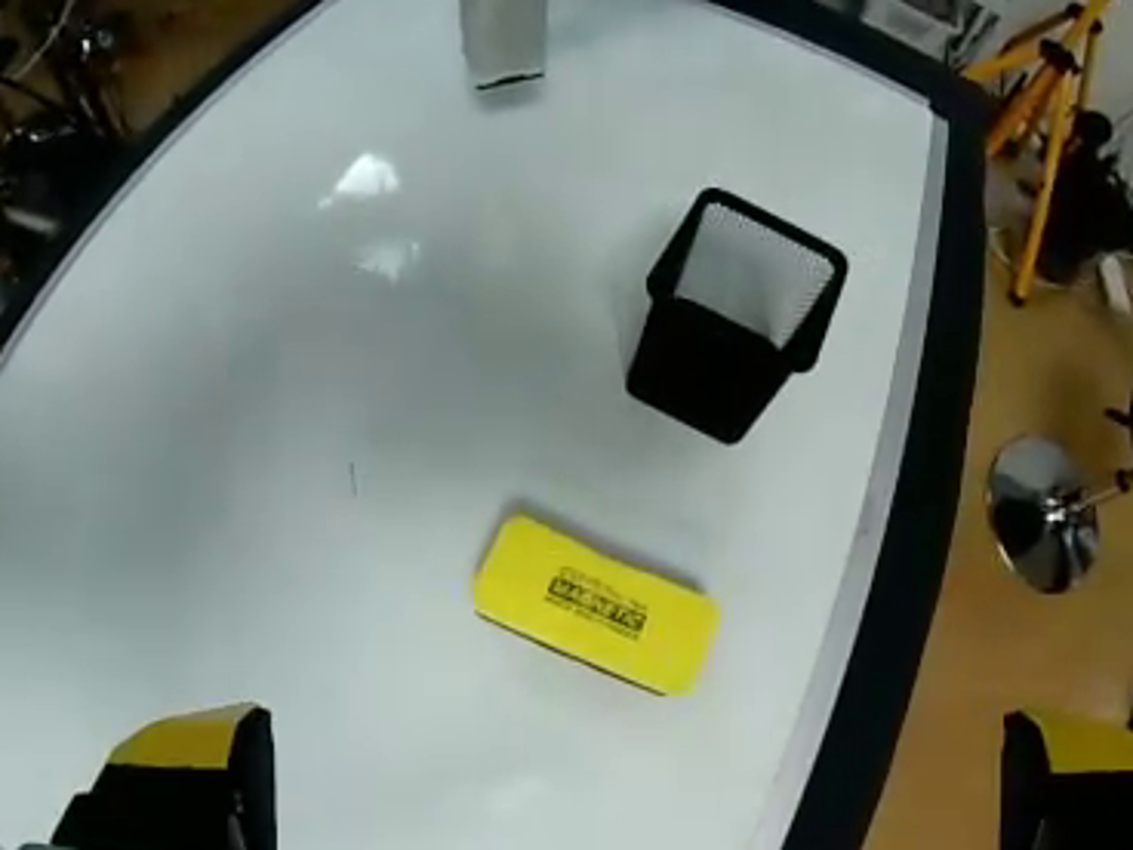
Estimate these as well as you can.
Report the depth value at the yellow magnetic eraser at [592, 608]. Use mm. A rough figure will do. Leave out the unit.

283

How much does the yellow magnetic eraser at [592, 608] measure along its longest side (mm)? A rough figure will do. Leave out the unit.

109

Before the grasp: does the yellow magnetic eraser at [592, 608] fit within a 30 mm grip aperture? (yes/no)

no

